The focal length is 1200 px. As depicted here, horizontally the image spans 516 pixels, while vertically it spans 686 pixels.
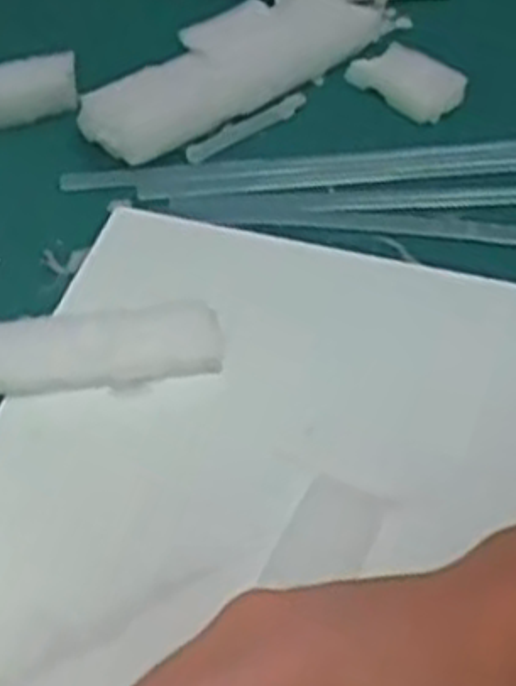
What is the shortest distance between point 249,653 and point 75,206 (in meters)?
0.309

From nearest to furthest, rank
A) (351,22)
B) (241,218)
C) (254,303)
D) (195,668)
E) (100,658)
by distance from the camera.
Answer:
(195,668) → (100,658) → (254,303) → (241,218) → (351,22)

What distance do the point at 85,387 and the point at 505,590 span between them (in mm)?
189

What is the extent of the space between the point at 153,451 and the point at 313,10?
28.9 cm

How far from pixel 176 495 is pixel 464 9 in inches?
14.83

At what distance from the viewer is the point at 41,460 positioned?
44.5 cm

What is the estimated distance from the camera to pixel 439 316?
1.597 ft

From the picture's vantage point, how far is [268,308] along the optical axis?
19.06 inches

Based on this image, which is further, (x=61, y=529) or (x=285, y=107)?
(x=285, y=107)

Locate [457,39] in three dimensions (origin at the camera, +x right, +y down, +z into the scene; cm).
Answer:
(11.8, -17.9, 69.7)

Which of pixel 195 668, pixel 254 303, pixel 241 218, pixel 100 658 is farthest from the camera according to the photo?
pixel 241 218

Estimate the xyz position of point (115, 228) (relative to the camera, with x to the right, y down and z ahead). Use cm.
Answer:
(-6.2, -5.0, 51.9)

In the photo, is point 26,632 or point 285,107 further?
point 285,107

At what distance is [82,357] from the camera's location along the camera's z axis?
0.465 m

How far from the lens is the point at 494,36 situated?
696 mm

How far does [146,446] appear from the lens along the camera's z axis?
0.443 meters

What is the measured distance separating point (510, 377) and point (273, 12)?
247mm

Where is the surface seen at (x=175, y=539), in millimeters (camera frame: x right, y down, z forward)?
(-29, 68, 422)

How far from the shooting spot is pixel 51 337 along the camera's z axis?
469 mm

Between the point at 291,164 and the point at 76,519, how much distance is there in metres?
0.216

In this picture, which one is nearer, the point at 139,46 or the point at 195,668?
the point at 195,668

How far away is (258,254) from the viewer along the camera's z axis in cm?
51.2

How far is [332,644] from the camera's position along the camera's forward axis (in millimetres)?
297
